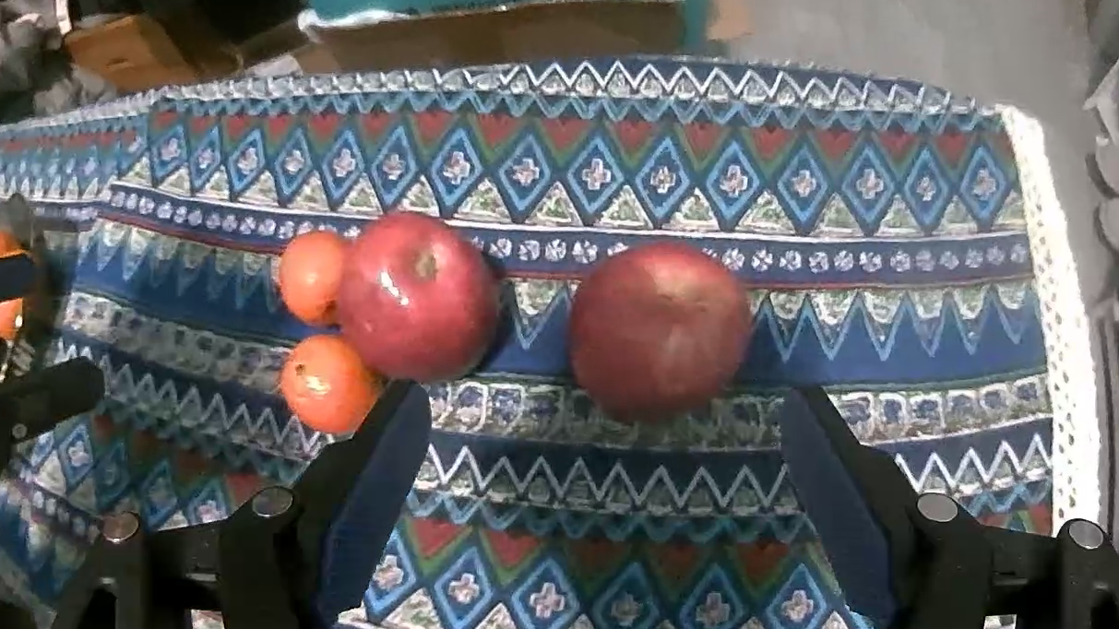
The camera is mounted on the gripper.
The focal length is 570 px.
**Question:** Before I do anything, I need to know how wide the apple located at column 660, row 331 is. A rough figure will do. Tell me briefly.
**Answer:** Something like 7 cm.

